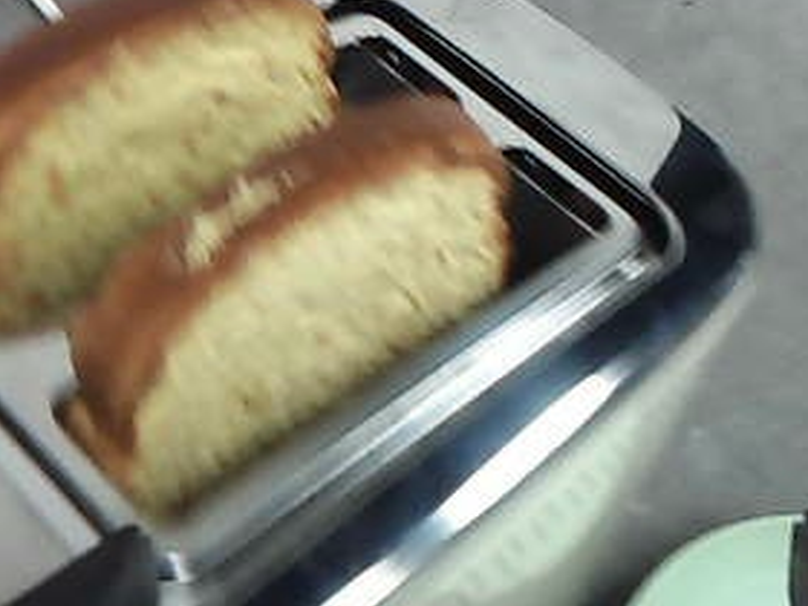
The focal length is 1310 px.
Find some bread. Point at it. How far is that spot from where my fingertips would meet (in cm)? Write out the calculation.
Where the fingertips would meet: pixel (488, 556), depth ≈ 12.3 cm
Bread: pixel (298, 301), depth ≈ 25.7 cm
Forward = object depth − fingertip depth = 25.7 − 12.3 = 13.4 cm
Right of the fingertips ≈ -3.6 cm
Down from the fingertips ≈ -1.8 cm
Total distance = √(forward² + right² + down²) = √(13.4² + (-3.6)² + (-1.8)²) = 14.0 cm
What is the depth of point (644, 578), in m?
0.480
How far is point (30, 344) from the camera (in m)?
0.265
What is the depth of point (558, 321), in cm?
30.0
